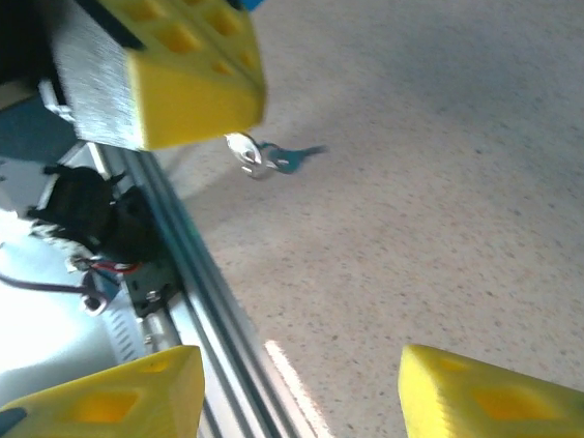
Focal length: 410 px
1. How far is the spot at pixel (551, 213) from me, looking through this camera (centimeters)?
about 33.1 cm
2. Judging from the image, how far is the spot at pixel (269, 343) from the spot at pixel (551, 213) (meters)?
about 0.277 m
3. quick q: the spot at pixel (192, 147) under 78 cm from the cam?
yes
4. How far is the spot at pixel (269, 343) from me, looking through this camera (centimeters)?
about 39.9 cm
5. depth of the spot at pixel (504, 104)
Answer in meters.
about 0.389 m
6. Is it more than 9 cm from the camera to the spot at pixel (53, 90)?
yes
